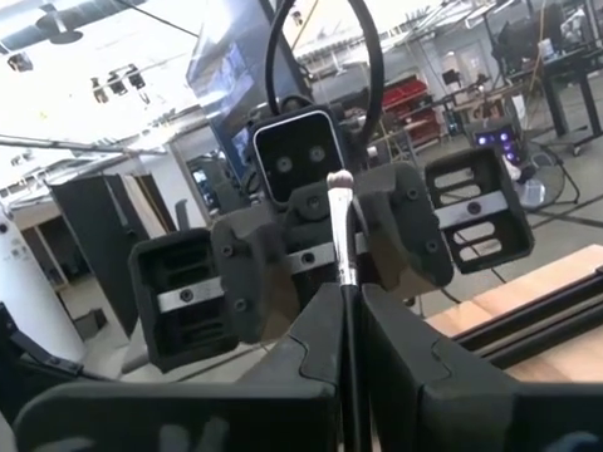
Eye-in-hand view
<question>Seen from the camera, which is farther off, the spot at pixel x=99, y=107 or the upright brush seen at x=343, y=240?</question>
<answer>spot at pixel x=99, y=107</answer>
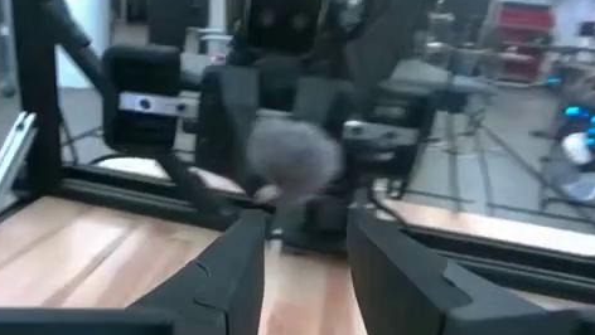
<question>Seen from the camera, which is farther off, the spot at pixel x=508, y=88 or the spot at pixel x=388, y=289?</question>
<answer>spot at pixel x=508, y=88</answer>
